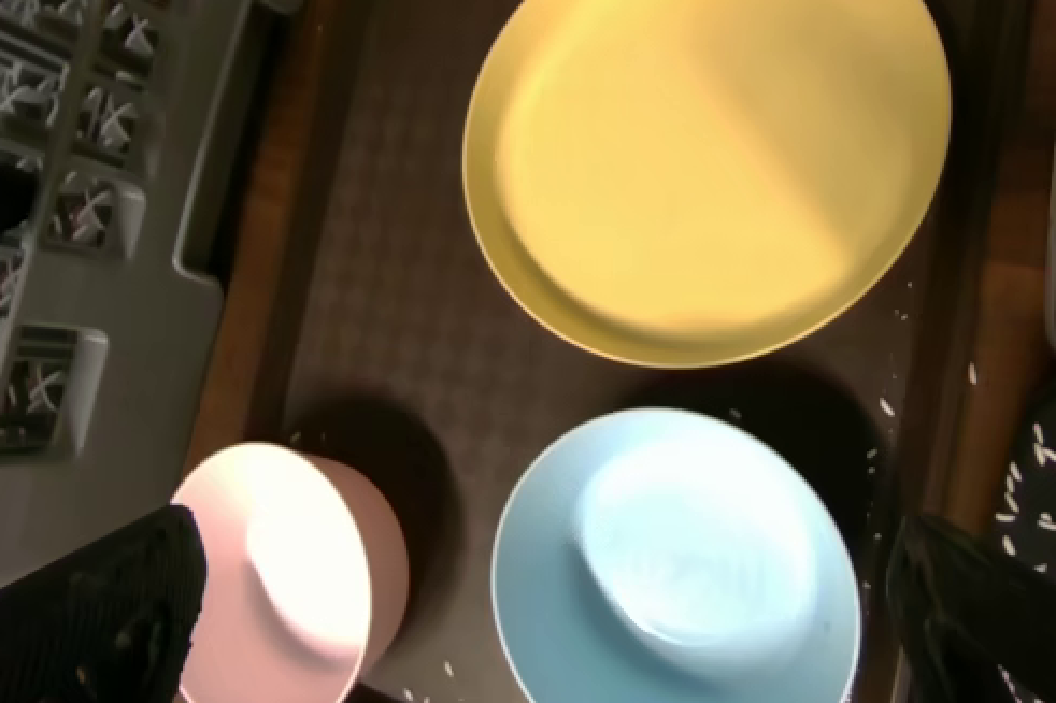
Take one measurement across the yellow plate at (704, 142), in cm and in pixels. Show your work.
True size ≈ 18.4 cm
Opposite edges: (465, 149), (945, 149)
Size in the image = 945 − 465 = 480 px
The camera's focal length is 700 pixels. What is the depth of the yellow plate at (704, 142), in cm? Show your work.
Distance from the camera = focal length × true size / size in the image = 700 × 18.4 / 480 = 26.8 cm
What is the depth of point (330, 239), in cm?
35.2
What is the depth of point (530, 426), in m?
0.30
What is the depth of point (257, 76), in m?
0.38
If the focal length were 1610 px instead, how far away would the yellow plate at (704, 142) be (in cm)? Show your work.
Distance from the camera = focal length × true size / size in the image = 1610 × 18.4 / 480 = 61.7 cm
